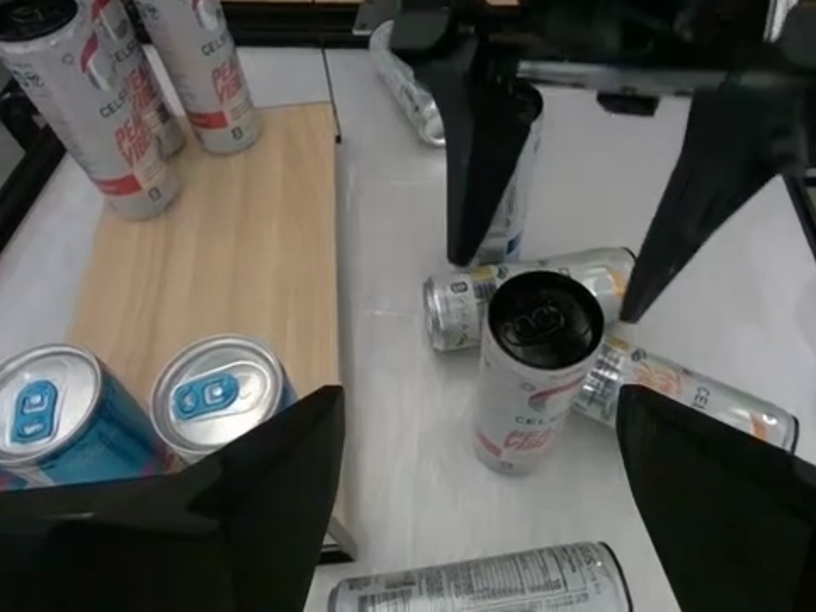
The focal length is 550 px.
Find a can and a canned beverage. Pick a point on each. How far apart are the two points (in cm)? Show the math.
Can: pixel (45, 41), depth ~ 31.8 cm
Canned beverage: pixel (544, 315), depth ~ 25.8 cm
Offset across the image ~ 32.1 cm
Depth offset = 31.8 - 25.8 = 6.0 cm
Straight-line distance = sqrt(offset across the image**2 + depth offset**2) = sqrt(32.1**2 + 6.0**2) = 32.7 cm
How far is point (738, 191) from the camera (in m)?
0.169
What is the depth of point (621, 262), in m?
0.395
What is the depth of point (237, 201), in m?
0.455
